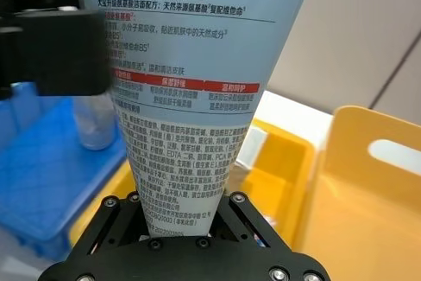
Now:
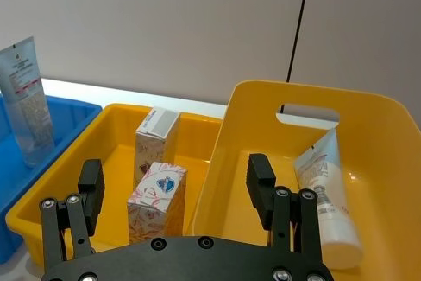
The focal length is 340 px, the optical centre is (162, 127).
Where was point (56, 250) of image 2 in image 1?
on the gripper
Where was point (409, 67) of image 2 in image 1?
out of view
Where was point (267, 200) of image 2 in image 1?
on the gripper
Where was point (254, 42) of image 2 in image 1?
[361, 47]
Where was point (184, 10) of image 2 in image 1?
out of view
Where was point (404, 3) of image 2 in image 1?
out of view
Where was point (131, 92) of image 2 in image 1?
hidden
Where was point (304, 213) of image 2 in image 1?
on the gripper
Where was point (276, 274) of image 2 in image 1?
on the gripper
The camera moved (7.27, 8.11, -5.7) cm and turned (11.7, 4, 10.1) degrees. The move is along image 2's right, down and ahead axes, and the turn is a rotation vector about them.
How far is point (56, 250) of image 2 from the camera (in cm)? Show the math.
In image 1: it moves with the camera, so can't triangulate
Estimated depth ≈ 12.8 cm
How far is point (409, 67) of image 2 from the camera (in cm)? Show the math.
In image 1: out of view, so can't triangulate
Estimated depth ≈ 48.0 cm
